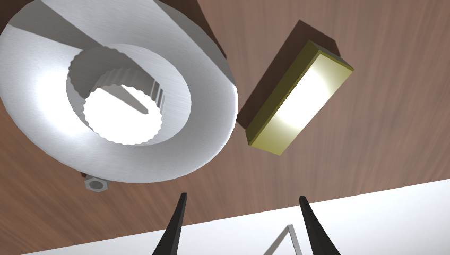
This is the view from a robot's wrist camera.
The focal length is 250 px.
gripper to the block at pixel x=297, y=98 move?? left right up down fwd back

right 4.0 centimetres; up 4.1 centimetres; forward 5.6 centimetres

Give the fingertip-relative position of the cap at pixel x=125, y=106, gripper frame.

left 7.8 centimetres; up 4.3 centimetres; forward 3.6 centimetres

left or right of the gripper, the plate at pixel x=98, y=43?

left

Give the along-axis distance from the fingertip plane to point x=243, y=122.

8.0 centimetres

